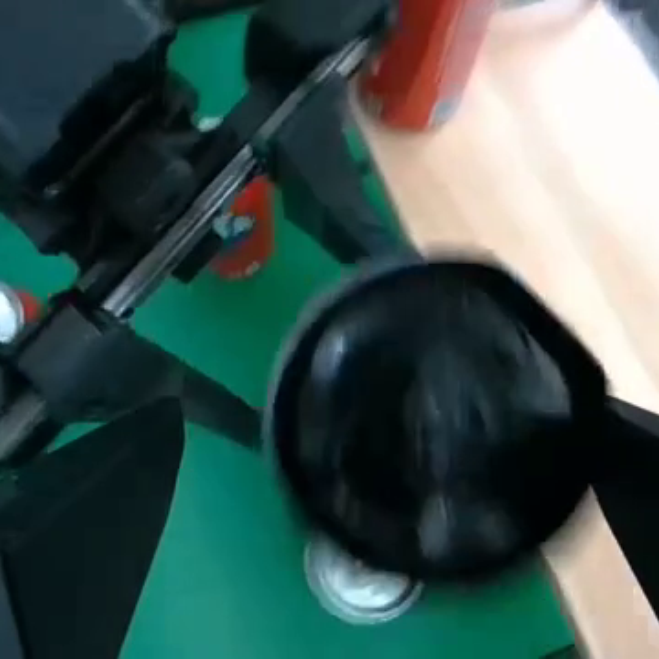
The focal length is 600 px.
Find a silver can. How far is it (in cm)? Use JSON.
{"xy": [367, 595], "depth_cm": 29.7}
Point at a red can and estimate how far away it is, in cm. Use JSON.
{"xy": [416, 79], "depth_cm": 31.9}
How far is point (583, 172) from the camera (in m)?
0.36
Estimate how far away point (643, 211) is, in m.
0.35
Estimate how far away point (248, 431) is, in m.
0.18
